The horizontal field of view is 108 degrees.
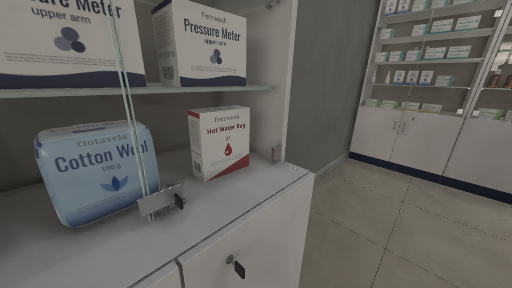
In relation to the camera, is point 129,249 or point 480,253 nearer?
point 129,249

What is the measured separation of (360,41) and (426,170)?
1.35 meters

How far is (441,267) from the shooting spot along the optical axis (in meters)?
0.94

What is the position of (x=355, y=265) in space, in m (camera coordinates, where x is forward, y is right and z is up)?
(0.933, 0.499, -0.609)

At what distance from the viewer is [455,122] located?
153.8 cm

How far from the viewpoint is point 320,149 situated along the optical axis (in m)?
1.70

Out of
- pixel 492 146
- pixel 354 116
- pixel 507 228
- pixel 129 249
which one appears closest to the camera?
pixel 129 249

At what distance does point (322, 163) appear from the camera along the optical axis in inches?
71.63

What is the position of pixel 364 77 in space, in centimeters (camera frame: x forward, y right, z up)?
(207.7, 121.1, 74.2)

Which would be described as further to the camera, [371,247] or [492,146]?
[492,146]

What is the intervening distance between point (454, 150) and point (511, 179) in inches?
14.41

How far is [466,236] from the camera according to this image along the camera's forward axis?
1131mm

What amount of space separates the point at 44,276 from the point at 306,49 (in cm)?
132.0

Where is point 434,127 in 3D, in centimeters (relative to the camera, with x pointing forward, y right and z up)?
(163.3, 156.6, 14.5)

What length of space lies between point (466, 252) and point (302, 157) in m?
1.03

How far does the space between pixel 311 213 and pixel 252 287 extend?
0.95 meters

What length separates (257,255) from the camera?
412 mm

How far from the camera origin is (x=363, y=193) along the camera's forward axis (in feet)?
5.03

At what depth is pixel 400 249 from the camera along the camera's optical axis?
3.378 ft

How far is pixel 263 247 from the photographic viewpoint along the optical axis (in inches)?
16.65

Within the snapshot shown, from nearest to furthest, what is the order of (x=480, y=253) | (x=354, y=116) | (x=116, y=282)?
(x=116, y=282) < (x=480, y=253) < (x=354, y=116)

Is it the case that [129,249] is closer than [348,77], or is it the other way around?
[129,249]

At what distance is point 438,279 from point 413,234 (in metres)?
0.29
